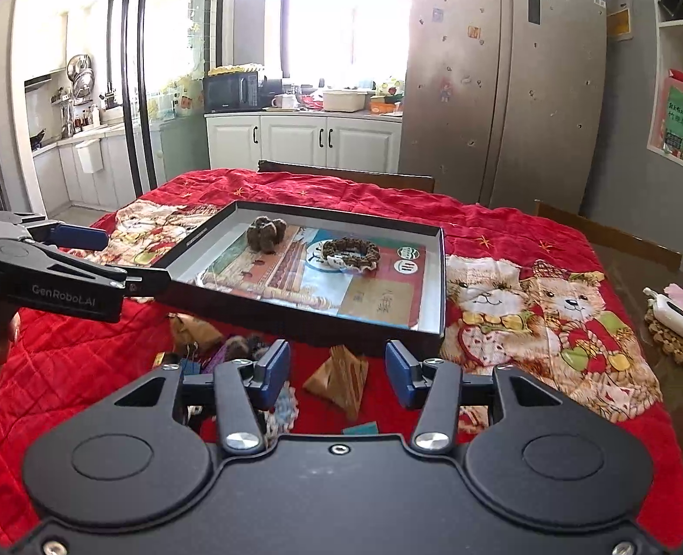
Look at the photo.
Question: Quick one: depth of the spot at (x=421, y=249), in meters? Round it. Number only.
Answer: 0.44

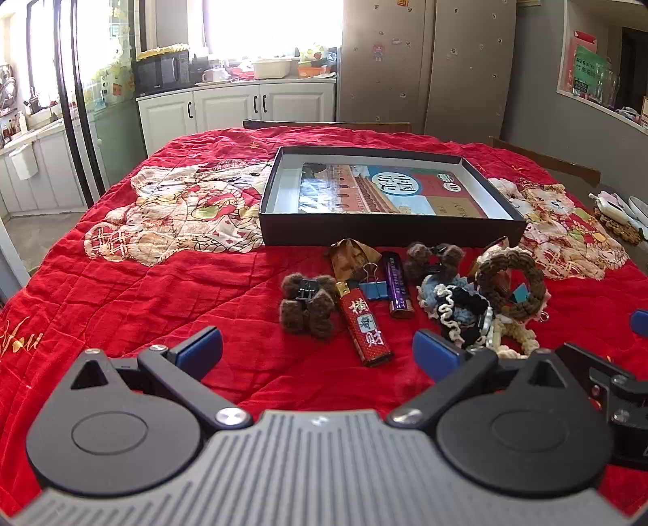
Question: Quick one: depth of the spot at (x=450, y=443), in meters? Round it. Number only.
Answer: 0.05

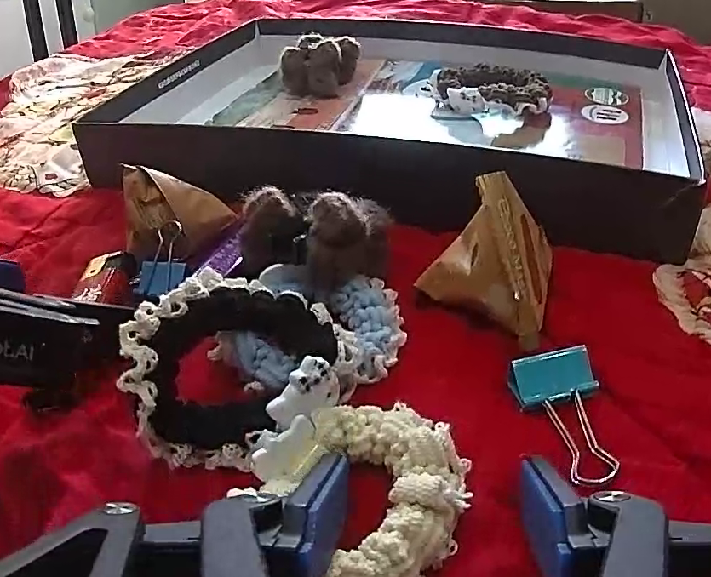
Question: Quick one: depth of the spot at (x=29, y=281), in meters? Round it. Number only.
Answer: 0.28

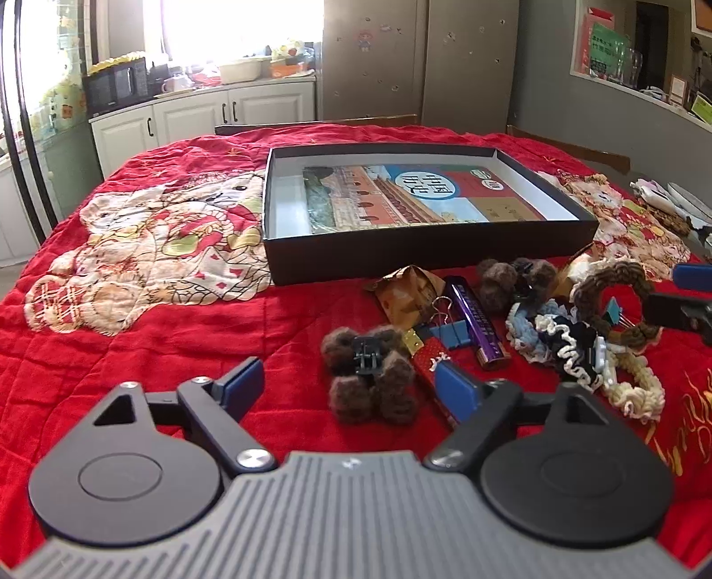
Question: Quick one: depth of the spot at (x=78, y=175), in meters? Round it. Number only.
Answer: 1.44

